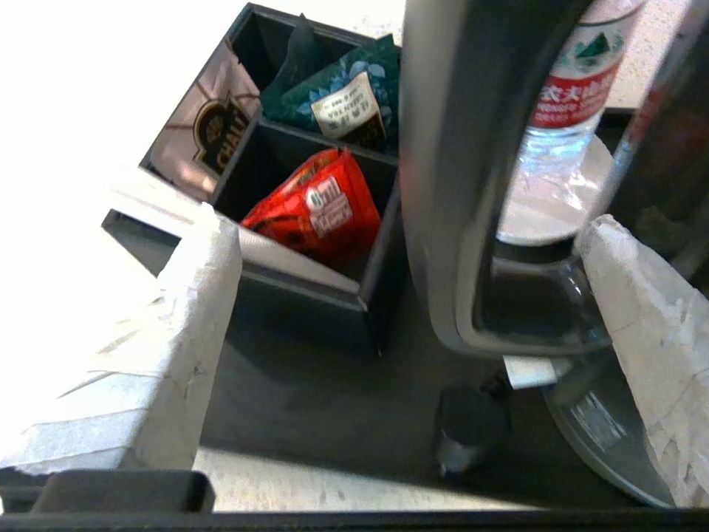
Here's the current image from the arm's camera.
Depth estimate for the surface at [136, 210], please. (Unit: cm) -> It's about 19.9 cm away.
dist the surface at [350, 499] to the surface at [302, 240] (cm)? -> Roughly 12.4 cm.
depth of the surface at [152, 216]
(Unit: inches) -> About 7.9 in.
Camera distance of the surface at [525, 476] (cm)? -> Depth: 19.4 cm.
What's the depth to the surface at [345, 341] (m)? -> Roughly 0.225 m from the viewpoint.
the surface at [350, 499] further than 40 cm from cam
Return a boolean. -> false
